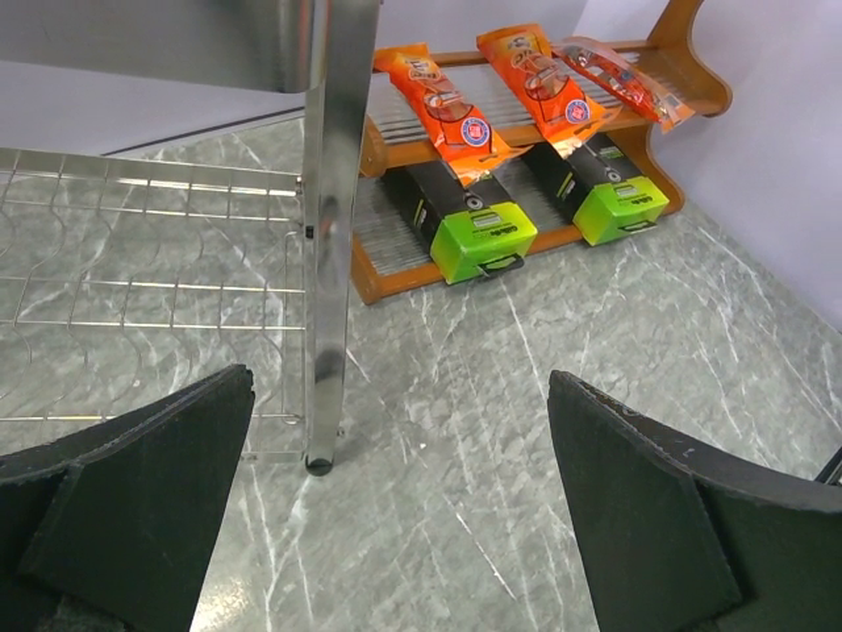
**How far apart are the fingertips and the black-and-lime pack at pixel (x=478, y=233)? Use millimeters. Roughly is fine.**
Around 394 mm, I'd say.

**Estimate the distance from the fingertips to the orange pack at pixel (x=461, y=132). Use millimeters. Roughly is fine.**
Looks like 337 mm.

